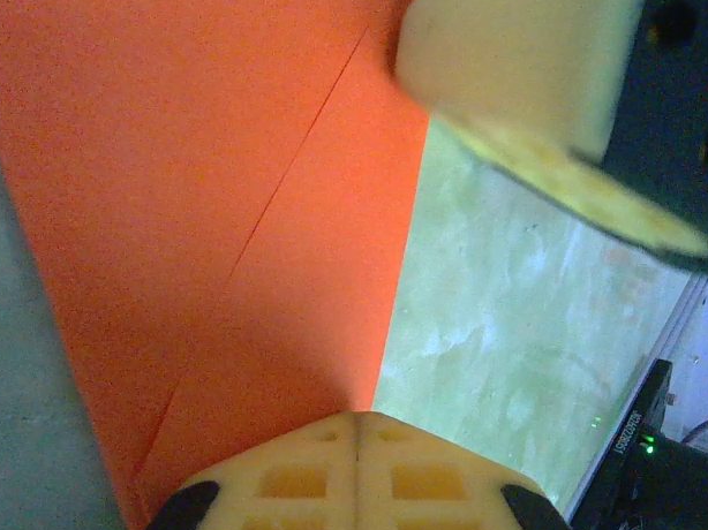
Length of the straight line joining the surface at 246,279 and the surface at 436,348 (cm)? 6.2 centimetres
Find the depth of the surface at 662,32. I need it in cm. 5.7 centimetres
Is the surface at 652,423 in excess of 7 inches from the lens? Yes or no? Yes
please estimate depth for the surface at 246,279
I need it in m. 0.071 metres
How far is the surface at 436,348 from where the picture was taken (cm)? 11.6 centimetres
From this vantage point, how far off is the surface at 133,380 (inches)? 2.4 inches
